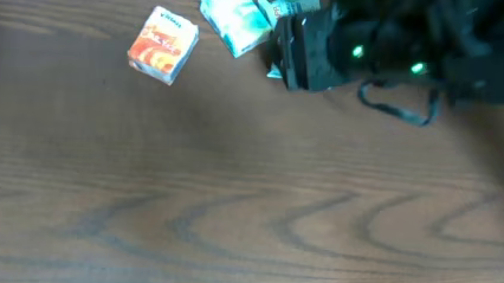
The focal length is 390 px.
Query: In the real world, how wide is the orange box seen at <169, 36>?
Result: About 0.056 m
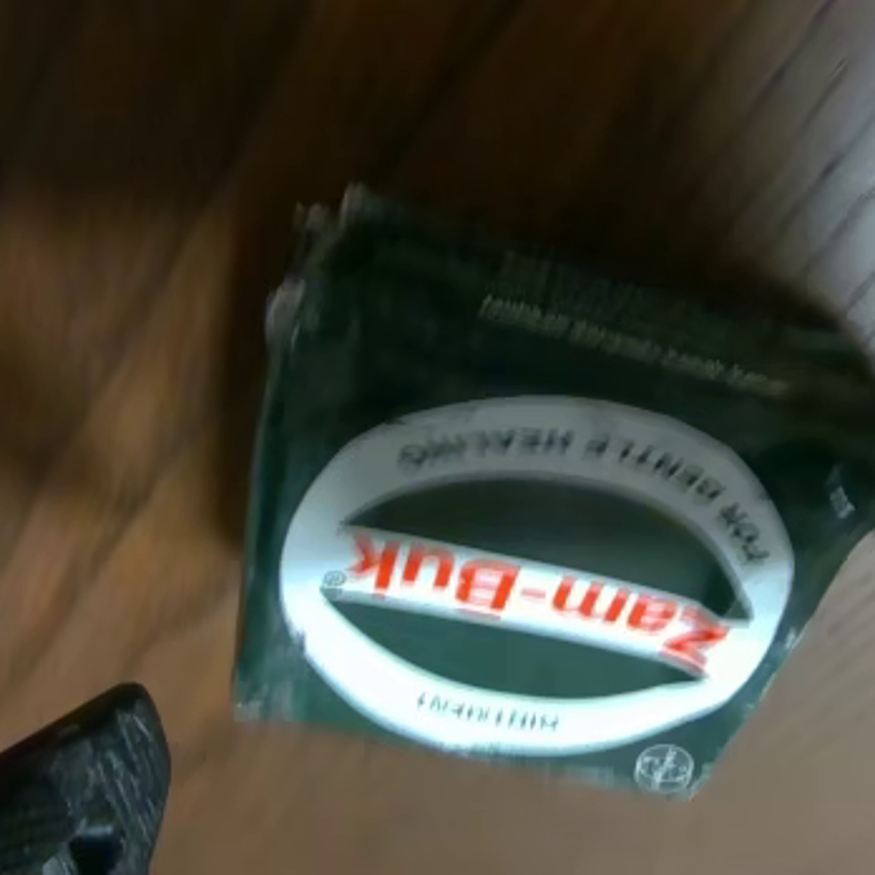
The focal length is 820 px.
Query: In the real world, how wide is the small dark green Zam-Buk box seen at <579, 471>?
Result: About 0.062 m
